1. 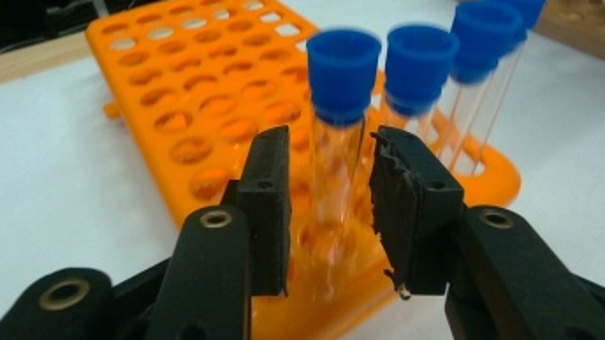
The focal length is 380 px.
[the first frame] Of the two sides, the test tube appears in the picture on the right.
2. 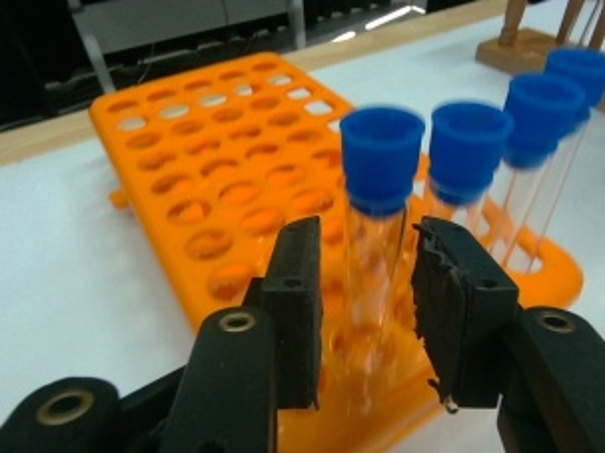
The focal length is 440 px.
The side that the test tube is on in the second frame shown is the right.
